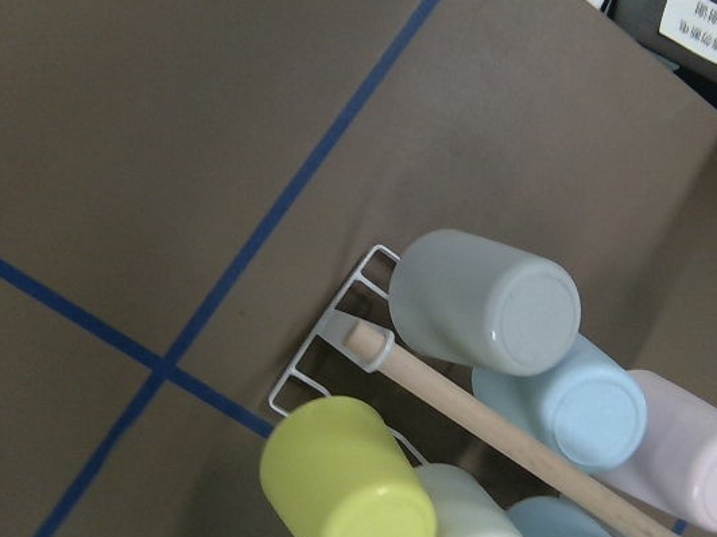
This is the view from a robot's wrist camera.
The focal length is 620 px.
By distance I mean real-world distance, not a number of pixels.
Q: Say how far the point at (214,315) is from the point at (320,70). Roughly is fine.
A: Around 182 mm.
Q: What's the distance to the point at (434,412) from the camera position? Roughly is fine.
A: Looks like 444 mm.
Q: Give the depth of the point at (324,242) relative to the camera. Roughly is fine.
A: Maybe 432 mm.
